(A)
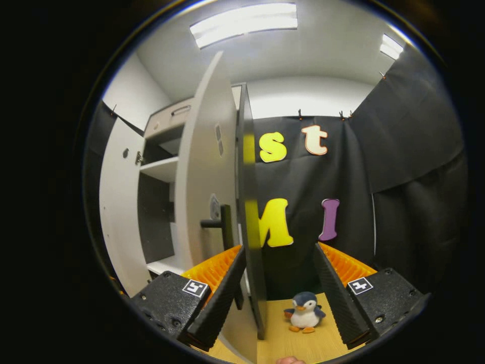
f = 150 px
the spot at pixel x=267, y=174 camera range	37.2 in
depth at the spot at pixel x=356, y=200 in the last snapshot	31.2 in
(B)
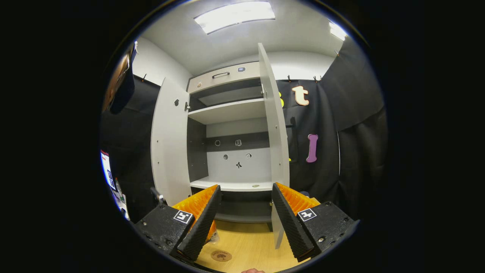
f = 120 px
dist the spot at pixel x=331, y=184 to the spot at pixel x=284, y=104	44.2 in
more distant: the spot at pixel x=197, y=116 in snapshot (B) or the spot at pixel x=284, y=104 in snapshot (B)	the spot at pixel x=284, y=104 in snapshot (B)
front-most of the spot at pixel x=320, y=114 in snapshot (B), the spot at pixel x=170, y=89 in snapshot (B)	the spot at pixel x=170, y=89 in snapshot (B)
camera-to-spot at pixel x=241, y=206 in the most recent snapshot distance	25.1 in
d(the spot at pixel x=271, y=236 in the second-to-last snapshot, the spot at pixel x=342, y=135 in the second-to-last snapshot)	37.9 in
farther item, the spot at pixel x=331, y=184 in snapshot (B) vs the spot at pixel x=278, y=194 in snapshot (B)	the spot at pixel x=331, y=184 in snapshot (B)
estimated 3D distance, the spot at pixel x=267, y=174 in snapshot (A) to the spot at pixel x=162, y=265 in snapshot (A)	33.9 in
